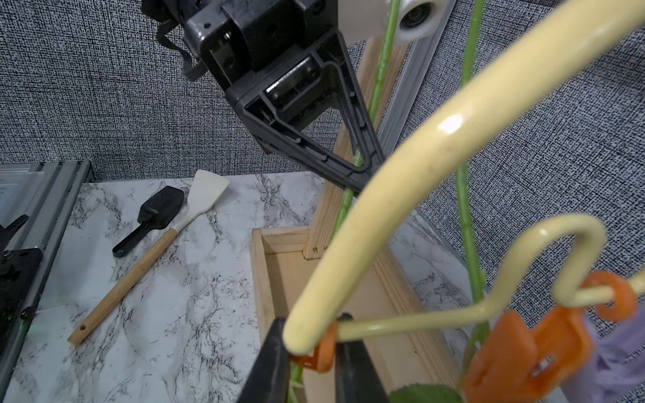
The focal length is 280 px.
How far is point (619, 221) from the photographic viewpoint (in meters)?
0.417

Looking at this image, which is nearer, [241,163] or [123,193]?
[123,193]

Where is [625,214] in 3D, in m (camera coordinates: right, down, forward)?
(0.428, 0.015, 0.413)

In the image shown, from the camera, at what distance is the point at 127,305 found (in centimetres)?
38.3

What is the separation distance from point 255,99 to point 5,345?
0.434m

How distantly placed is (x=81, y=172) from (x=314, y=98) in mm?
616

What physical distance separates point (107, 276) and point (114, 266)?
1.7cm

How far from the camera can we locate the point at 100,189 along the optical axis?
1.683 ft

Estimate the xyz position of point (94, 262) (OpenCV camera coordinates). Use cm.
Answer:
(-34.9, 8.6, 41.2)

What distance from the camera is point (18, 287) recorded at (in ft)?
1.164

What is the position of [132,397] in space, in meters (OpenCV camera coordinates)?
(-0.215, 0.204, 0.317)

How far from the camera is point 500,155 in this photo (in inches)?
22.18

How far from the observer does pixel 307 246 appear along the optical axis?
0.499 metres

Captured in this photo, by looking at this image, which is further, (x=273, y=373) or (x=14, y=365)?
(x=14, y=365)

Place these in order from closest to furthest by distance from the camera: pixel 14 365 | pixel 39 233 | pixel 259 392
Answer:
pixel 259 392 → pixel 14 365 → pixel 39 233

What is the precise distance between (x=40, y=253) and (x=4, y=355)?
0.441ft

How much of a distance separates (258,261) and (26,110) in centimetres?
50.0

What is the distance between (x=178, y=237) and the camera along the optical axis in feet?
1.578

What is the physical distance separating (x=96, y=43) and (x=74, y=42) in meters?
0.032

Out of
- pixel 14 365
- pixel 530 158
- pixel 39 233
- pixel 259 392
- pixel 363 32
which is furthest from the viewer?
pixel 530 158

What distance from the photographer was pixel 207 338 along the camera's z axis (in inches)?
14.93

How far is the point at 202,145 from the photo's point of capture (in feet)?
2.057

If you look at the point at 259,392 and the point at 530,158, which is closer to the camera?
the point at 259,392
